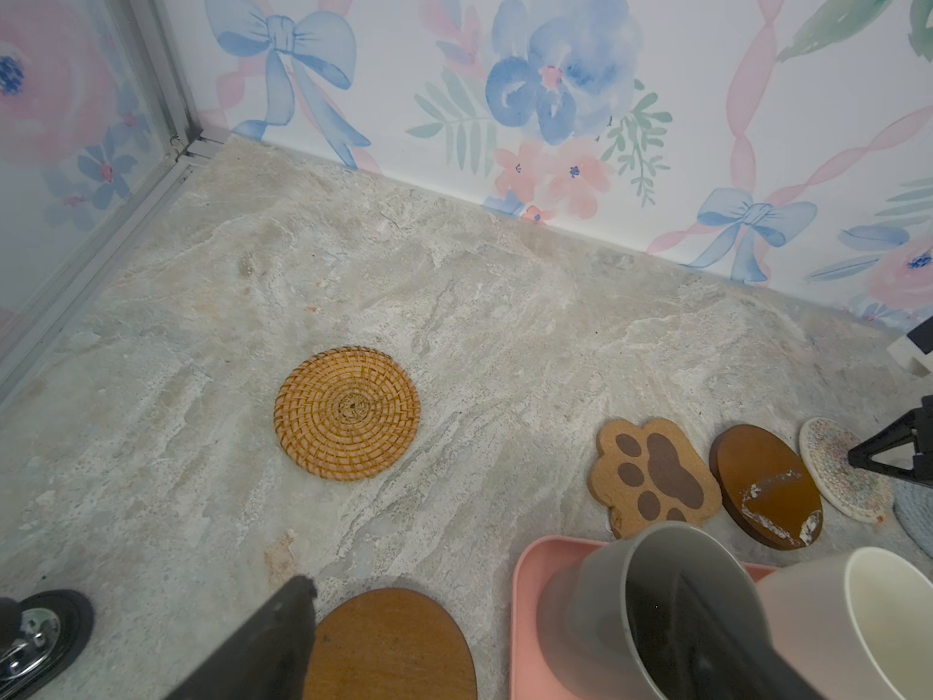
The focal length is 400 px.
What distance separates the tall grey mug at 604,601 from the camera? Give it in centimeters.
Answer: About 19 cm.
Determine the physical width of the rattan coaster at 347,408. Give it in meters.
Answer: I'd put it at 0.10 m.
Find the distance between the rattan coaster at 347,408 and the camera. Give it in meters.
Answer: 0.31 m or so.
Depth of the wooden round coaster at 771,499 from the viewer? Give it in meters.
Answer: 0.35 m from the camera.
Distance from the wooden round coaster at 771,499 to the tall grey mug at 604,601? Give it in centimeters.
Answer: approx 25 cm
